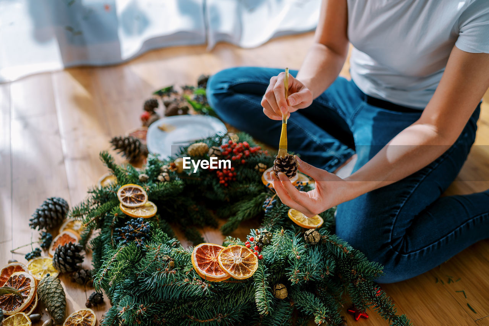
I'd like to know the distance between the dark pine cone located at (49, 214) and the pine cone located at (52, 297). roughly 0.22 m
Nearer to camera: the dark pine cone located at (49, 214), or the white plate? the dark pine cone
What depth would a depth sensor at the camera report for the spot at (342, 153)? roughly 1.27 m
